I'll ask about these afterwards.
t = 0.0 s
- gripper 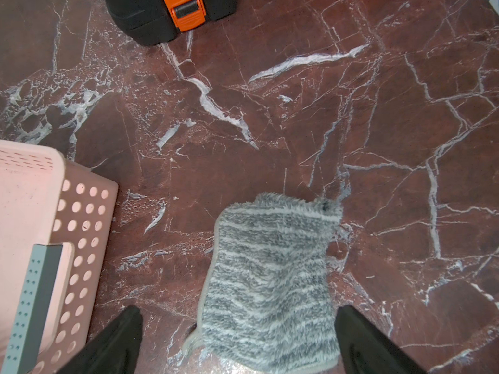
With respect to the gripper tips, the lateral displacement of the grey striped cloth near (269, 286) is 2cm to the right.
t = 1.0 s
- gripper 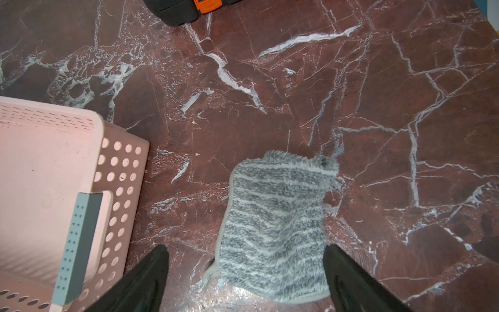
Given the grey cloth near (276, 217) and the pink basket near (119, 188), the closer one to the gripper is the grey cloth.
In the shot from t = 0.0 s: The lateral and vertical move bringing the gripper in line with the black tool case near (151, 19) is 9cm to the left and 13cm up.
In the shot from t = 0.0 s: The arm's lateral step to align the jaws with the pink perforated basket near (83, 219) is 14cm to the left.
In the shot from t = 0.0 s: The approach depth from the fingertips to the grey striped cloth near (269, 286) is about 5cm.
